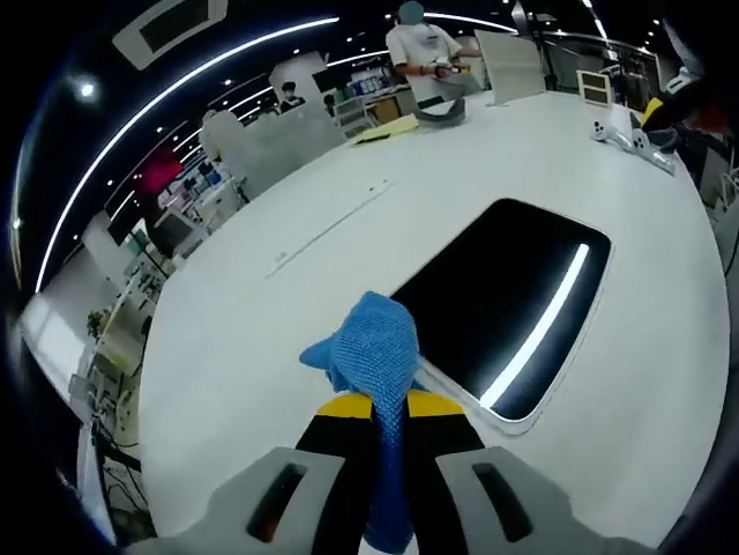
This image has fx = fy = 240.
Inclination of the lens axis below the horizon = 40°
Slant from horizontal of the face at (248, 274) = 0°
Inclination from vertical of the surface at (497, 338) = 89°
